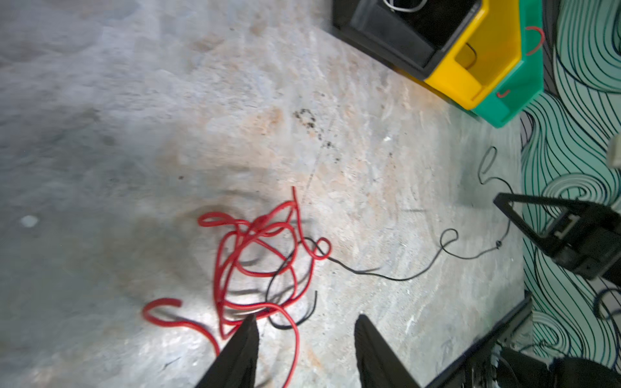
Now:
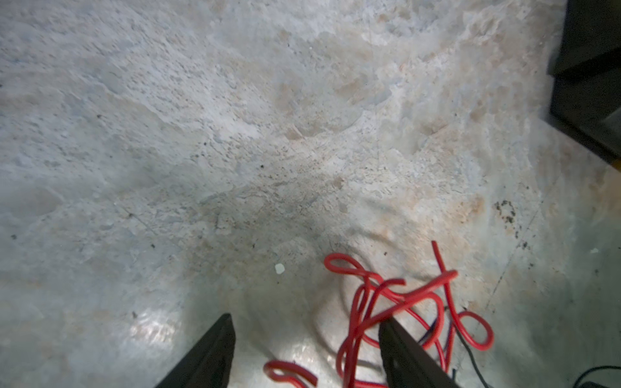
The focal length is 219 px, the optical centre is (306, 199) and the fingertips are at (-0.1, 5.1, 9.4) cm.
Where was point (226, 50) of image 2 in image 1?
out of view
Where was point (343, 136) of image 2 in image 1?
[80, 59]
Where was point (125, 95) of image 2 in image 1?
out of view
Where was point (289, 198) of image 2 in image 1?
[17, 140]
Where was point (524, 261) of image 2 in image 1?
[330, 157]
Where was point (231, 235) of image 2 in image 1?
out of view
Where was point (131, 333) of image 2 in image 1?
out of view
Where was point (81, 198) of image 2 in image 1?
out of view
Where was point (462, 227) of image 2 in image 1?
[263, 138]
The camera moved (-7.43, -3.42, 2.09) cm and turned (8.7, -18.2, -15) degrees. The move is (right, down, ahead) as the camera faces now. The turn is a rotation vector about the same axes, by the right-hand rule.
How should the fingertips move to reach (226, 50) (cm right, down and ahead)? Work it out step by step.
Match in image 1: out of view, so can't triangulate
Depth by eye ≈ 10.9 cm
Right of the camera ≈ -4.0 cm
Down from the camera ≈ -7.0 cm
Offset = (right, down, depth) - fingertips = (-4.0, -7.0, 10.9) - (-0.1, 5.1, 9.4) = (-3.9, -12.1, 1.5) cm
Between the fingers? no
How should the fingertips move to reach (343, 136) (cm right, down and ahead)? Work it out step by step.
Match in image 1: (80, 59)
Lens distortion: small
With the camera's turn undone = (80, 59) rotated by (-8.7, 18.2, 15) degrees = (228, 92)
Shift in x = 228 - 343 = -115 px
Pixels from centre = 228 - 306 = -78 px
Depth = (focal length × move right - pixels from centre × move ahead) / shift = (219 × (-7.43) - (-78) × 2.09) / (-115) = (-1627.17 - (-163.02)) / (-115) = -1464.15 / (-115) = 12.7 cm
Right of the camera ≈ 2.2 cm
Down from the camera ≈ -3.5 cm
Offset = (right, down, depth) - fingertips = (2.2, -3.5, 12.7) - (-0.1, 5.1, 9.4) = (2.3, -8.6, 3.3) cm
Between the fingers? no
